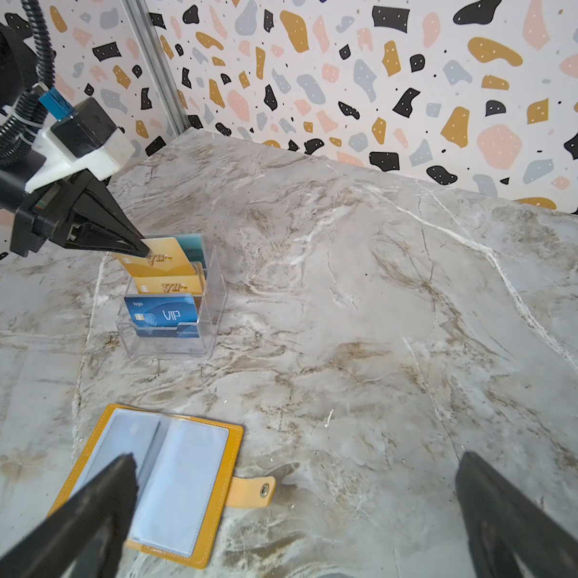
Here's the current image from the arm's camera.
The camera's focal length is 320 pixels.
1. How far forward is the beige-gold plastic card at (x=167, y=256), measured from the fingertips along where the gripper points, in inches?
11.1
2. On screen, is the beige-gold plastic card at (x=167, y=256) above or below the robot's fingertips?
above
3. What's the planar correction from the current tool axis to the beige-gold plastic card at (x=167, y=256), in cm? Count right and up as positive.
(-14.3, -5.0)
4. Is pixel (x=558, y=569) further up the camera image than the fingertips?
no
